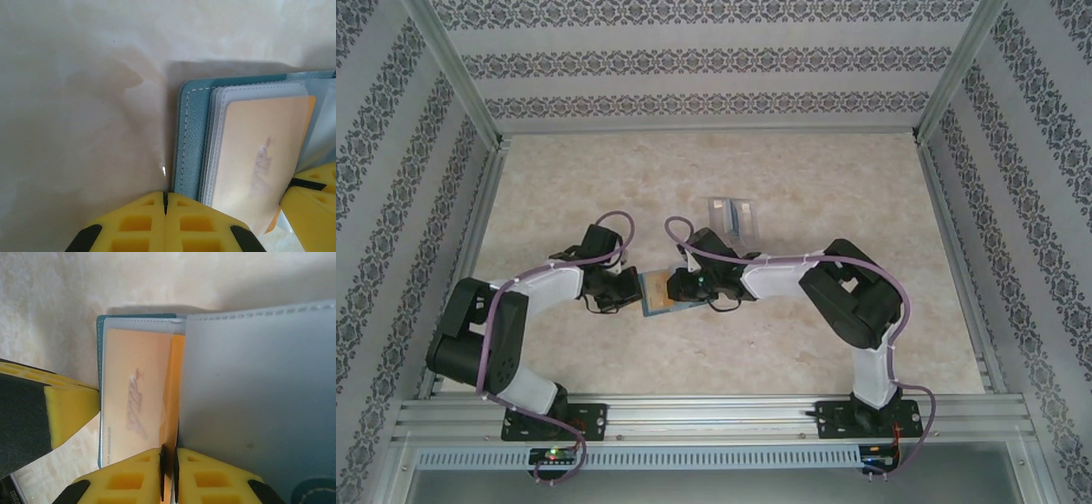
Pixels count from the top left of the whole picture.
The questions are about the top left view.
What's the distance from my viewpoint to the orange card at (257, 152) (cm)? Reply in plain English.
The orange card at (257, 152) is at a depth of 9.5 cm.
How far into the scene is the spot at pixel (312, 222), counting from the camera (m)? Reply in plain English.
The z-distance from the camera to the spot at pixel (312, 222) is 0.098 m.
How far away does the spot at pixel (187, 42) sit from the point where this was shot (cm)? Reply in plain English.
Looking through the camera, the spot at pixel (187, 42) is about 7.5 cm away.
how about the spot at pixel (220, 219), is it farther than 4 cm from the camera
Yep.
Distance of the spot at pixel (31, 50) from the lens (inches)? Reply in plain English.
Seen from the camera, the spot at pixel (31, 50) lies at a depth of 2.2 in.
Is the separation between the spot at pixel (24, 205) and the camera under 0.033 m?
Nope.
